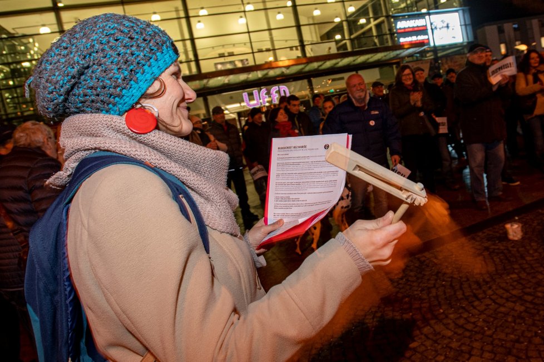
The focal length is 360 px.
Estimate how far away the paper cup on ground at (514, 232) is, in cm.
409.4
